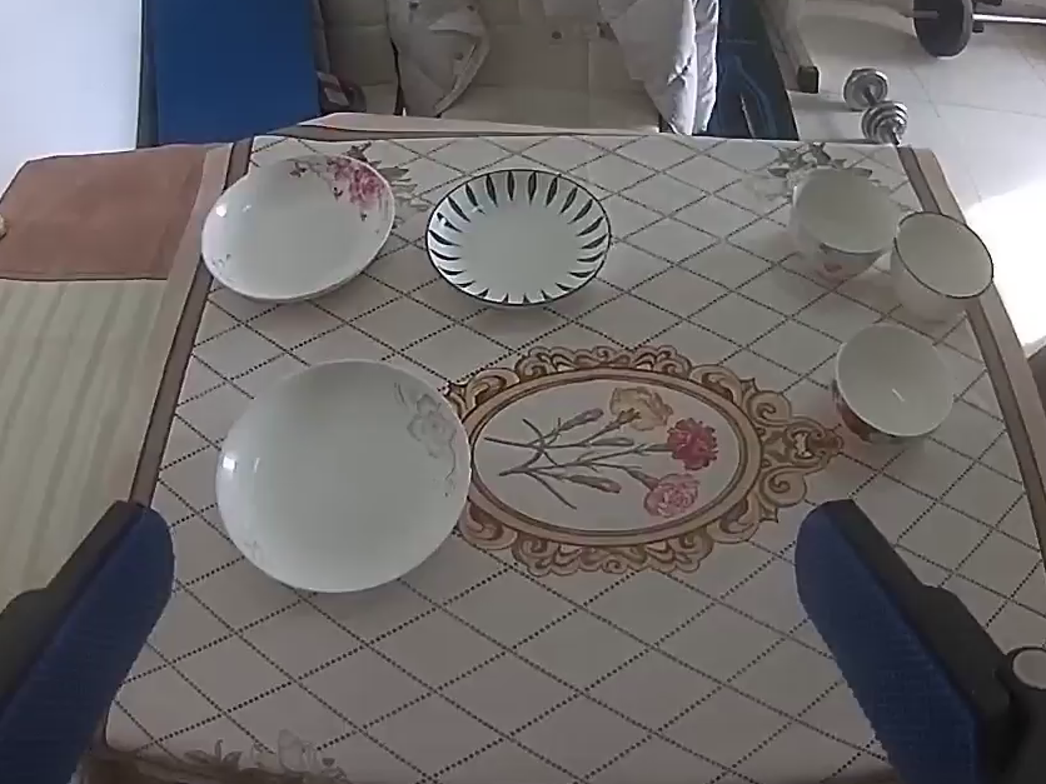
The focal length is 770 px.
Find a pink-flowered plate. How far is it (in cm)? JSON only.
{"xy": [297, 226], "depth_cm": 80.9}
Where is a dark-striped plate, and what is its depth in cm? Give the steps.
Pixel: (519, 236)
Edge pixels: (426, 236), (611, 236)
Size in the image = 611 - 426 = 185 px
Physical size ≈ 18.6 cm
Distance from the camera = focal length · physical size / size in the image = 770 · 18.6 / 185 = 77.4 cm
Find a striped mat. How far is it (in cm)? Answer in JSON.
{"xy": [14, 434], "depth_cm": 65.4}
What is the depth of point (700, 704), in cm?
48.1
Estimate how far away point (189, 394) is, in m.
0.678
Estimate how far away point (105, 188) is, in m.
0.874
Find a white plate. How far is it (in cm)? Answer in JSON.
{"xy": [342, 474], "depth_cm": 62.0}
